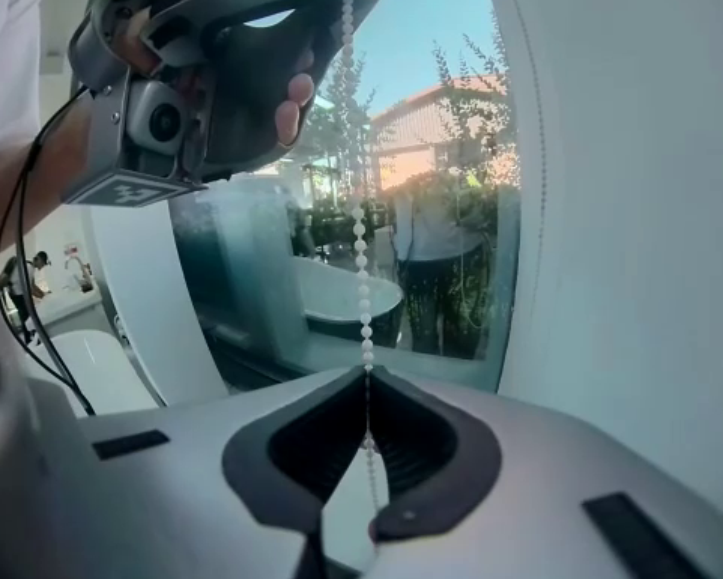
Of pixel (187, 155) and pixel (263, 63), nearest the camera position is pixel (263, 63).
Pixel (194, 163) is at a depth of 100 mm.
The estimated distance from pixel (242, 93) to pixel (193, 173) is 54 mm.
